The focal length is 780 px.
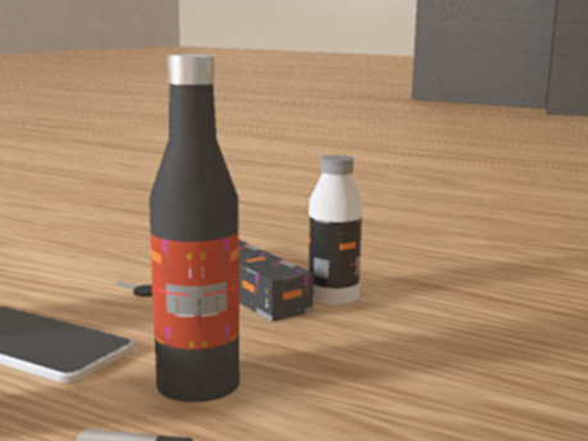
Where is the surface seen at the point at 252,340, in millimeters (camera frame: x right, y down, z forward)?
(-34, 98, 642)

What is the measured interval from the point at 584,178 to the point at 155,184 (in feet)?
3.23

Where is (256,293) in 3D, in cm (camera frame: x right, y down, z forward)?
(-3.3, 6.4, 69.3)

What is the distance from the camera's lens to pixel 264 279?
2.227ft

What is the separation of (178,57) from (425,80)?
2.03 metres

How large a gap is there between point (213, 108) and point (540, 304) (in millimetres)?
387

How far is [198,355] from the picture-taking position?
1.735ft

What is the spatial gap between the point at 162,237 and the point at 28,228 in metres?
0.51

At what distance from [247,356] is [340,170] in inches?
7.60

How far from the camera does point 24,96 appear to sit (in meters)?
2.39

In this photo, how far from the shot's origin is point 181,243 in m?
0.51

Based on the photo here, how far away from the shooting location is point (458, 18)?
2351 mm

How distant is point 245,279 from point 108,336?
0.14 meters

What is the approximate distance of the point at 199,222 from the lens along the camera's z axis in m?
0.51

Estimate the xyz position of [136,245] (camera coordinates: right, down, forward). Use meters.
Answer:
(-0.181, 0.028, 0.900)

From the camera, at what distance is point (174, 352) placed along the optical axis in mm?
531

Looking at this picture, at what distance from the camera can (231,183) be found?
1.718ft

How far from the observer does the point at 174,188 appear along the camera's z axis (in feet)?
1.66
